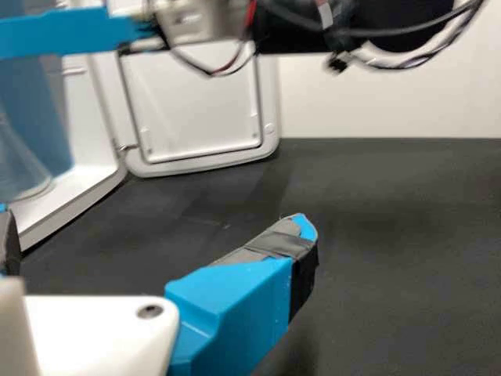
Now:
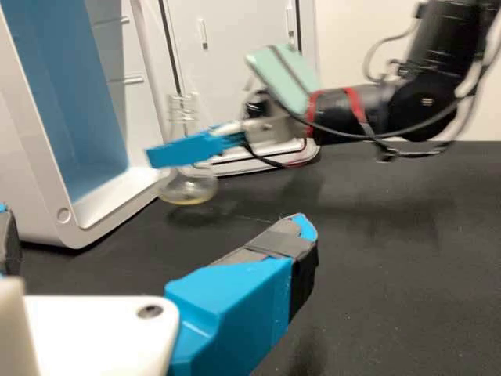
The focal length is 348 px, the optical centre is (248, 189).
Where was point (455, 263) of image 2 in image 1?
[402, 267]
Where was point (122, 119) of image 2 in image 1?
[63, 113]
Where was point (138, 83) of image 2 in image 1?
[78, 74]
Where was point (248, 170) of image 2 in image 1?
[205, 167]
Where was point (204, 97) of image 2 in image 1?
[154, 90]
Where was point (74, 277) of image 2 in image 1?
hidden
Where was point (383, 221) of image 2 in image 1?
[336, 222]
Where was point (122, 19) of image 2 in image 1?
[58, 3]
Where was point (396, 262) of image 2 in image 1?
[345, 266]
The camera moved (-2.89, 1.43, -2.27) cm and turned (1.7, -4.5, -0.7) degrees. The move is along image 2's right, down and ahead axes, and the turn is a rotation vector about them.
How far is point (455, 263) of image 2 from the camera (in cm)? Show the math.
Same point in image 1: (402, 267)
Lens distortion: small
Without the rotation = (402, 267) rotated by (-1.7, 4.5, 0.7) degrees = (436, 283)
Disparity in y = 283 - 263 = 20 px
Pixels from centre = 283 - 189 = 94 px
Depth = (focal length × move down - pixels from centre × move ahead) / disparity = (348 × 1.43 - 94 × (-2.27)) / 20 = (497.64 - (-213.38)) / 20 = 711.02 / 20 = 35.6 cm
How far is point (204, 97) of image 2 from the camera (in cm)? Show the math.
Same point in image 1: (154, 90)
Lens distortion: small
Without the rotation = (154, 90) rotated by (-1.7, 4.5, 0.7) degrees = (185, 102)
Disparity in x = 185 - 204 = -19 px
Pixels from centre = 185 - 248 = -63 px
Depth = (focal length × move right - pixels from centre × move ahead) / disparity = (348 × (-2.89) - (-63) × (-2.27)) / (-19) = (-1005.72 - 143.01) / (-19) = -1148.73 / (-19) = 60.5 cm
